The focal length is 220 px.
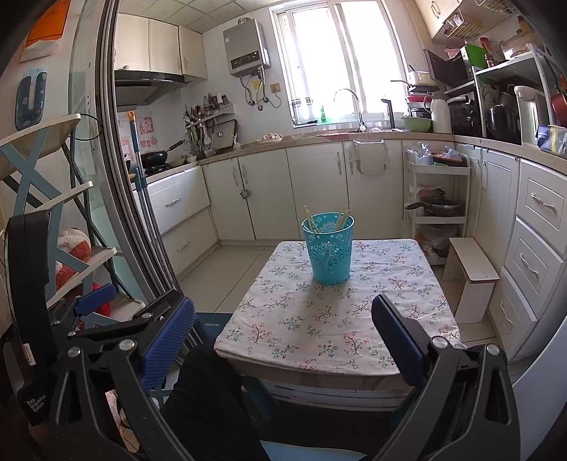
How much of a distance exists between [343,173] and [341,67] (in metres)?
1.085

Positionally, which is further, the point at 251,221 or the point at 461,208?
the point at 251,221

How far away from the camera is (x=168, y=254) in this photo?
132.3 cm

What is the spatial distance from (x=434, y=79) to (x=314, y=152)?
1.060 meters

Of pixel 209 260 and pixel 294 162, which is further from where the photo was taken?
pixel 209 260

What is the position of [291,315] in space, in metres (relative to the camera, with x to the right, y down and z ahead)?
(0.017, 0.177, 0.472)

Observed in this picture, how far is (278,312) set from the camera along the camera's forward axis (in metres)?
0.491

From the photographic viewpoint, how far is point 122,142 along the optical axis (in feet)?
4.364

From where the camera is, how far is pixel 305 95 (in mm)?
1621

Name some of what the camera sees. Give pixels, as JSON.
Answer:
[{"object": "small wooden stool", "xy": [471, 269]}]

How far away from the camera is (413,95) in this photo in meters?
1.067

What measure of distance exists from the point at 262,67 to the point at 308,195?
1238 millimetres

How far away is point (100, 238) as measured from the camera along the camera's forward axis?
0.399 metres

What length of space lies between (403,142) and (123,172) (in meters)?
1.356

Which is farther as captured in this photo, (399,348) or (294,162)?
(294,162)

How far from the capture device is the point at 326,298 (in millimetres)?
510

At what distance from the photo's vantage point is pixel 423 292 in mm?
435

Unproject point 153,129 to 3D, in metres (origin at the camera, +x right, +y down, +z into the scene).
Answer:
(-1.258, -1.044, 1.636)
